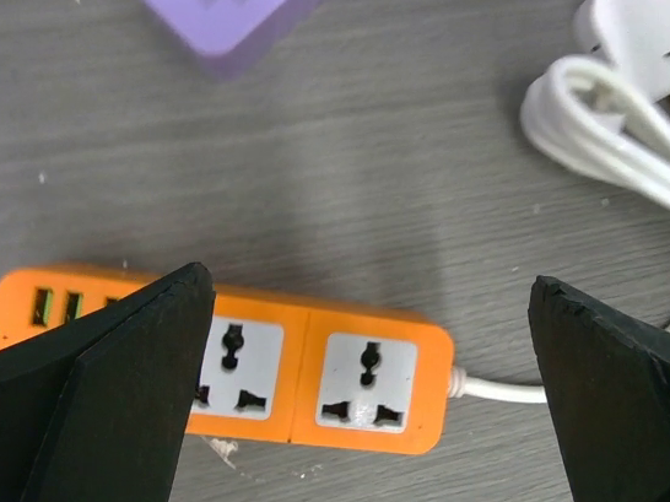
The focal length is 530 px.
Q1. Suppose the camera faces due south. Is the white adapter plug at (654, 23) on the east or west side of the orange power strip?
A1. West

Q2. For a vector drawn from the orange power strip to the white adapter plug in image coordinates, does its horizontal component point right or left?
A2. Right

Q3. If the camera rolled a half turn around its lens axis, which side of the image would the orange socket block at (47, 295) be on, right or left?
A3. Right

